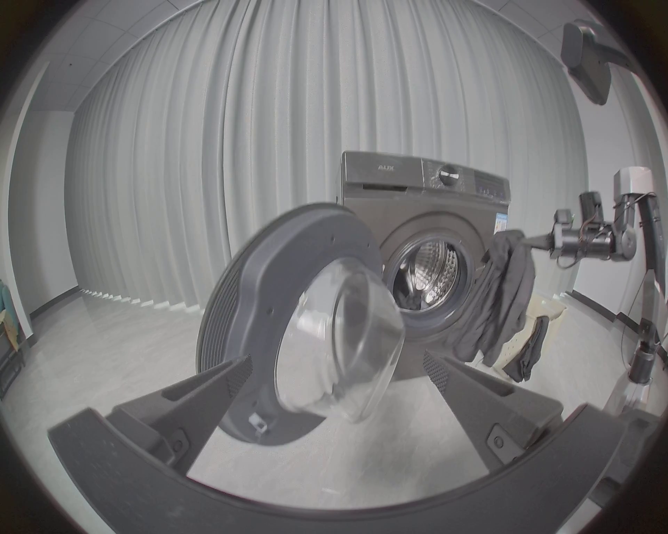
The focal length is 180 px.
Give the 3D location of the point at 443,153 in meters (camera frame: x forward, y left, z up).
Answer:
(0.889, -0.667, 0.689)

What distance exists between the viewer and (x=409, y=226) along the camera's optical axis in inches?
19.07

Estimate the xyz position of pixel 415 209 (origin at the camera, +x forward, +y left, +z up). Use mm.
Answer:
(461, -223, 154)

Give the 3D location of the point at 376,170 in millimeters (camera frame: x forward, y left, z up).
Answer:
(424, -108, 243)

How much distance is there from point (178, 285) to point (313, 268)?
1518mm

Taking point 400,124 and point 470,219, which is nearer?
point 470,219

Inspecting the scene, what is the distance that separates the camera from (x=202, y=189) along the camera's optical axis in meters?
0.883

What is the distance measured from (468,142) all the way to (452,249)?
85.5 cm

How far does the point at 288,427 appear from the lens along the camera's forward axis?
22.8 centimetres

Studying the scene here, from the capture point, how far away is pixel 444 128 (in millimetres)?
830

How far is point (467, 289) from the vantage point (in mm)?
555

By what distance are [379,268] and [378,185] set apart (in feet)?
0.714

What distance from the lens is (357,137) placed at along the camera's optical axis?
2.723 feet

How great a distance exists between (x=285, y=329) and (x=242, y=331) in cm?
5.4

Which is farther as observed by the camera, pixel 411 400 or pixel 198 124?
pixel 198 124

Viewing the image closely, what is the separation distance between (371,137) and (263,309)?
1.035 meters

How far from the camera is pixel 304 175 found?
0.935 m

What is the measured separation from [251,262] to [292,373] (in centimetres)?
15.2

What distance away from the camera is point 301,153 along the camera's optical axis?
88.1cm

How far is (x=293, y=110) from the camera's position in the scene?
77.1cm

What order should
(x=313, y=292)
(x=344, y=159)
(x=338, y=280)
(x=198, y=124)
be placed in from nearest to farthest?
(x=313, y=292) → (x=338, y=280) → (x=344, y=159) → (x=198, y=124)

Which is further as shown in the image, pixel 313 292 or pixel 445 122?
pixel 445 122

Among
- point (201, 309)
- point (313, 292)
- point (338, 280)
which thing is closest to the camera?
point (313, 292)
